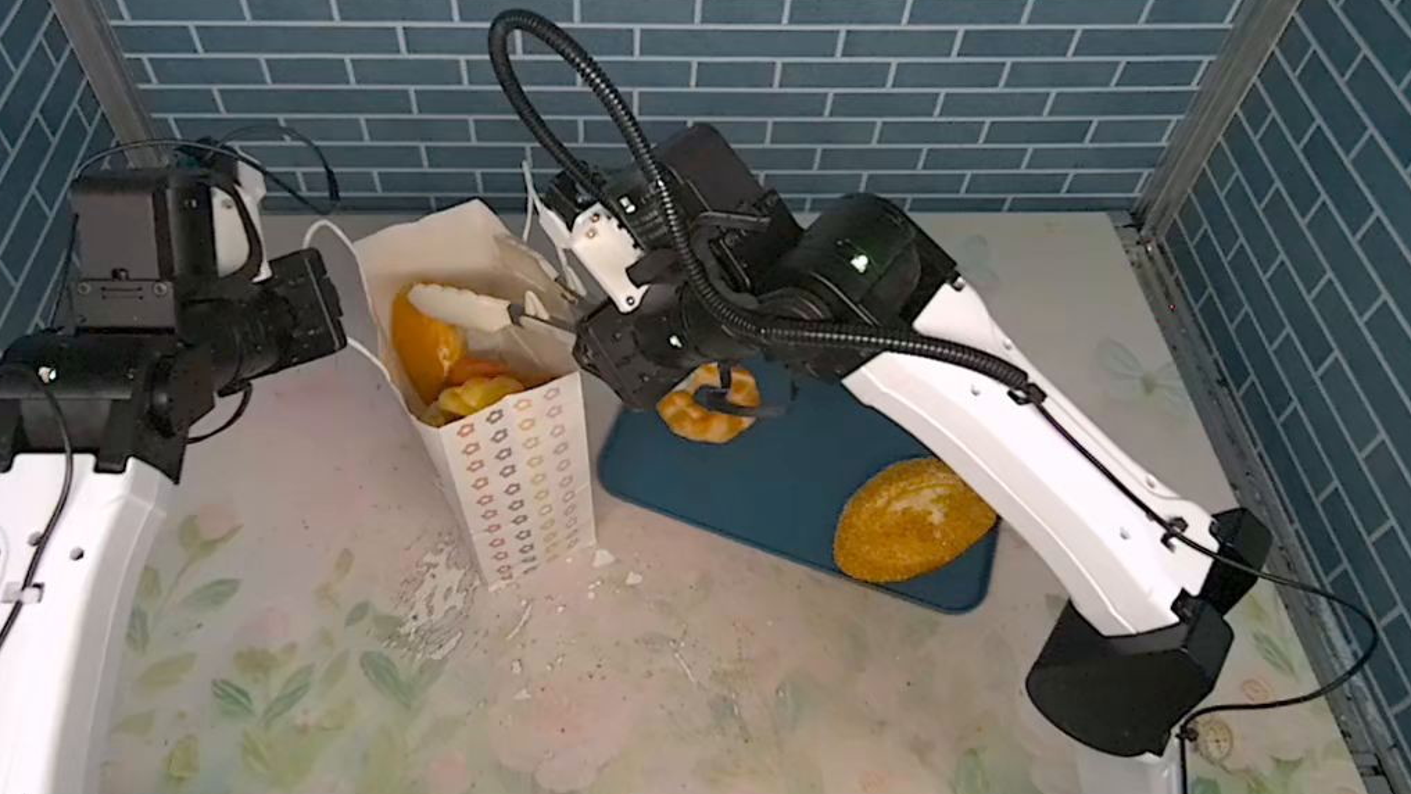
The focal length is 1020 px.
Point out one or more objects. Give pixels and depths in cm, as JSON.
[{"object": "long croissant bread", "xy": [476, 393], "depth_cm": 81.3}]
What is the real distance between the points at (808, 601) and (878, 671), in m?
0.09
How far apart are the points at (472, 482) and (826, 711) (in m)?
0.36
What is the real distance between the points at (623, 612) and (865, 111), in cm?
61.7
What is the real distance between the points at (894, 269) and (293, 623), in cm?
68.2
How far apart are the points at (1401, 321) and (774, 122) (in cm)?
62.6
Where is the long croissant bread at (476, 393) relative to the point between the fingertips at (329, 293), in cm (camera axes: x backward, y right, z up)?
-8.7, 9.2, -7.8
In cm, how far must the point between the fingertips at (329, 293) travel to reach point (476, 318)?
10.6
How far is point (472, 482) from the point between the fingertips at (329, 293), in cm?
18.4
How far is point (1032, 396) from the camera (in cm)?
46.7
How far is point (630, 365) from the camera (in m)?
0.62
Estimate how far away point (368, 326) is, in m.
0.79
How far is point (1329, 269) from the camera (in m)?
0.97
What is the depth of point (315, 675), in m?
0.89
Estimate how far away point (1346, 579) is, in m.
0.95
